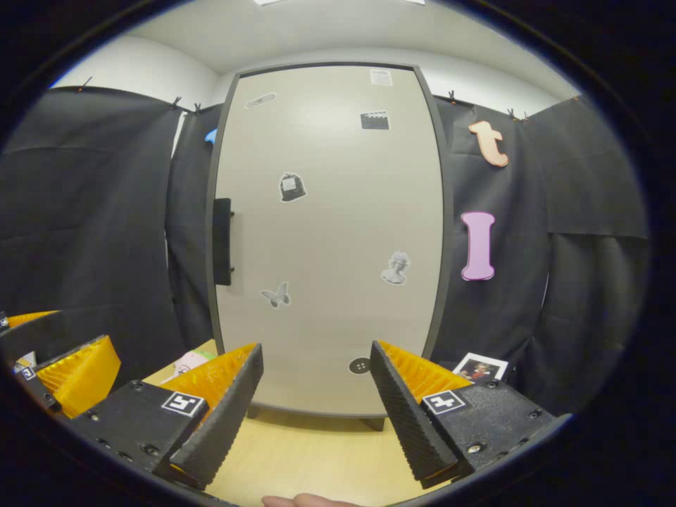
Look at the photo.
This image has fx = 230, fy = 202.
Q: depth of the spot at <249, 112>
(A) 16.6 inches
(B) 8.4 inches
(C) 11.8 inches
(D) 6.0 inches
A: C
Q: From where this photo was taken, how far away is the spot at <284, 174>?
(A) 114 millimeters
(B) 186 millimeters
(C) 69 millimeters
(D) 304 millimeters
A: D
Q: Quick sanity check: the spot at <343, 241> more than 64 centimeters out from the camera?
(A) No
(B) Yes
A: A
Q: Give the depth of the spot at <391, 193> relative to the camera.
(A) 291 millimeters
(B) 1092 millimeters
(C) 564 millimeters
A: A
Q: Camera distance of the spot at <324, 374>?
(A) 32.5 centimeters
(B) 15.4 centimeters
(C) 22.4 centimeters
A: A
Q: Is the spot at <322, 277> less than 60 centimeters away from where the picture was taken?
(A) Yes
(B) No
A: A
